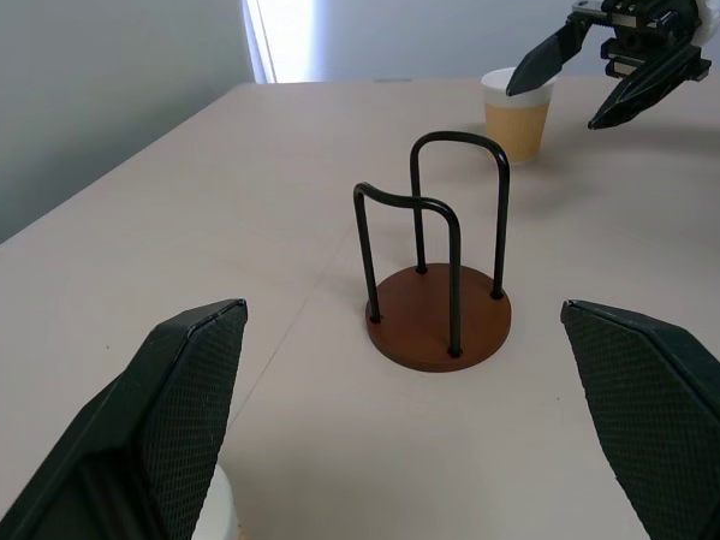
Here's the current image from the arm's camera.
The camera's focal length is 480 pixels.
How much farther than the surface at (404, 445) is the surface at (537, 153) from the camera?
23.7 cm.
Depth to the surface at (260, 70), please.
101.8 cm.
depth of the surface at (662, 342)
7.3 cm.
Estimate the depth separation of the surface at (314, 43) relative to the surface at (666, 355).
90.2 cm.
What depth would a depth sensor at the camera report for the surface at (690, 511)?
6.5 cm.
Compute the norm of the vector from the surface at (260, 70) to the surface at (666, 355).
107.7 cm.
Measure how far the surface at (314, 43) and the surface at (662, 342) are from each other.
102.8 cm.
